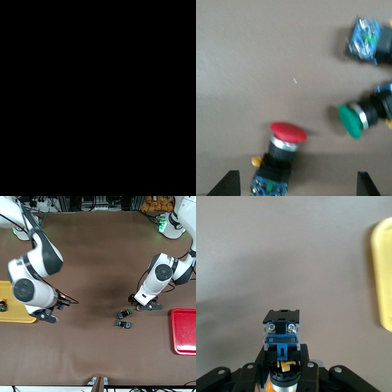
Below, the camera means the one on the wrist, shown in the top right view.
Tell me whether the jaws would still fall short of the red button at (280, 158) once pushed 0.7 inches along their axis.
yes
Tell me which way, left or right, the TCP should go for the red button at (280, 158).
left
